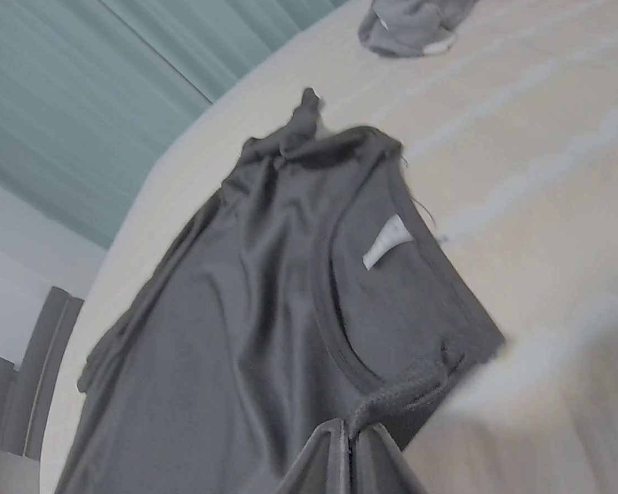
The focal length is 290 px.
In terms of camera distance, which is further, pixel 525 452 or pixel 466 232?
pixel 466 232

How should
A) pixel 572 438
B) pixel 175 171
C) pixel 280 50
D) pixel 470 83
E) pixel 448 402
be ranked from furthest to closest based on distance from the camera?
pixel 280 50
pixel 175 171
pixel 470 83
pixel 448 402
pixel 572 438

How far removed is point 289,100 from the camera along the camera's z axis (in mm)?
439

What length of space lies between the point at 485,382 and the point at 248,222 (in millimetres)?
218

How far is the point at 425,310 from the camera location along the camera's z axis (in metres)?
0.126

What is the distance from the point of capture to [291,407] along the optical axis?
13.8 centimetres

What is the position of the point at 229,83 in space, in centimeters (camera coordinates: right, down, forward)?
(-42.5, -85.4, 139.7)

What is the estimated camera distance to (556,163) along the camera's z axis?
0.385 ft

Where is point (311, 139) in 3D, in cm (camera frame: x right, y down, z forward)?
(0.1, -10.1, 26.4)

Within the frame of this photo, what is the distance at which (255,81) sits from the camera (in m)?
0.809

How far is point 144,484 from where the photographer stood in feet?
0.604

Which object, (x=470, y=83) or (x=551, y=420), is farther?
(x=470, y=83)

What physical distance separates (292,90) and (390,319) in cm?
46.1

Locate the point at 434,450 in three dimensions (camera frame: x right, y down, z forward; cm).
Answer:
(4.8, 8.0, 9.0)

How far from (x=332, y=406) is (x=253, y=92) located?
0.762 m

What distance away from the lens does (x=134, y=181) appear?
1797 millimetres

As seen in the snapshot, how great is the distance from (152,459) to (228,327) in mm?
142

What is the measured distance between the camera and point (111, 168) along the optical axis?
66.94 inches

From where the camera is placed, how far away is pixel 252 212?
0.866 ft

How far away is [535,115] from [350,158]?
0.450ft

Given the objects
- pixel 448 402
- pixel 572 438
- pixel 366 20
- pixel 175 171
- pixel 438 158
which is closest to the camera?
pixel 572 438

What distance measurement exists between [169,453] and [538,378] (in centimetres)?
25.2

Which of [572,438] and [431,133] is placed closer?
[572,438]
